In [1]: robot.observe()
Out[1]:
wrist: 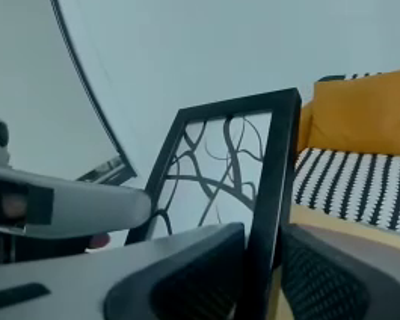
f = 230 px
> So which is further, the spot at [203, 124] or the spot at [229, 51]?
spot at [229, 51]
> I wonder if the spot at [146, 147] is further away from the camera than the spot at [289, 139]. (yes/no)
yes
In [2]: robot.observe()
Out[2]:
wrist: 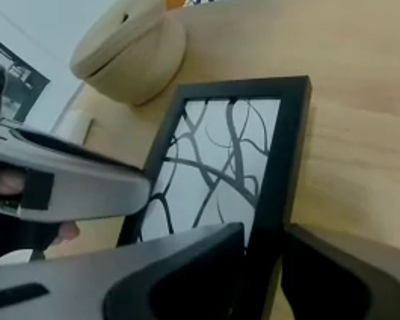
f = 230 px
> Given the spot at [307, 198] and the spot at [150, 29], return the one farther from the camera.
spot at [150, 29]
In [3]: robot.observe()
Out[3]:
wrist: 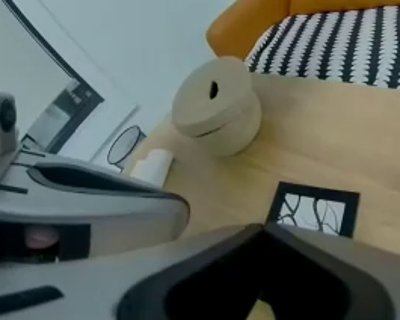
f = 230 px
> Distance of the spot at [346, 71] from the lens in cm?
42.8
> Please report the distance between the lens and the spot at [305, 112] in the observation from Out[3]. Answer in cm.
34.6
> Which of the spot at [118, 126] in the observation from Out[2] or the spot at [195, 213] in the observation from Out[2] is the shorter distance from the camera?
spot at [195, 213] in the observation from Out[2]
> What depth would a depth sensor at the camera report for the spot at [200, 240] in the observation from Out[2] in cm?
9.5
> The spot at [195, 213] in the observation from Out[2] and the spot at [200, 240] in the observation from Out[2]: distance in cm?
4.9
